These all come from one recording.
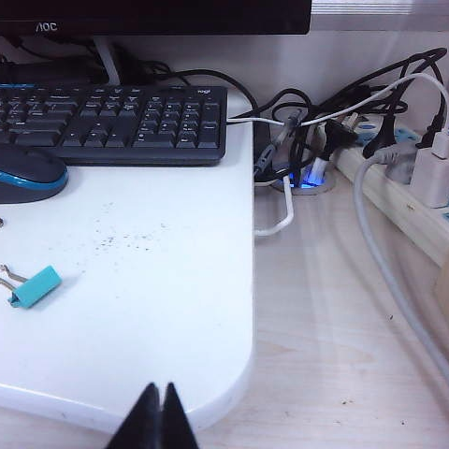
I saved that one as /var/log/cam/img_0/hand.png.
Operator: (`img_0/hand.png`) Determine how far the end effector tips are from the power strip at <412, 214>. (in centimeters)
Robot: 33.8 cm.
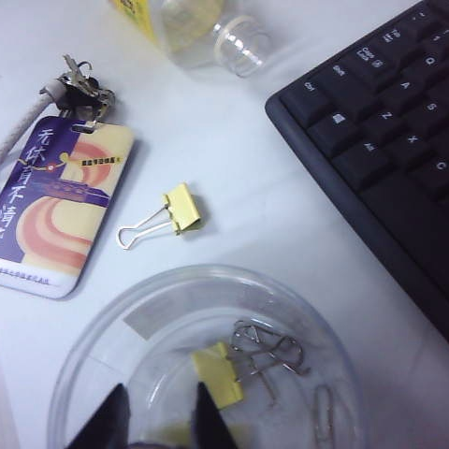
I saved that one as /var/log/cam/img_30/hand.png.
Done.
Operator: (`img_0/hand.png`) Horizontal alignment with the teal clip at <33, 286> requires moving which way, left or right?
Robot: Left.
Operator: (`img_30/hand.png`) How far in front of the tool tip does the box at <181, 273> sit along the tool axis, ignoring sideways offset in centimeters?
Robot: 11.4 cm.
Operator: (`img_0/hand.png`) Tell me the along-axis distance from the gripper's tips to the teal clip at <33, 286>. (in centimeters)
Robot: 11.8 cm.
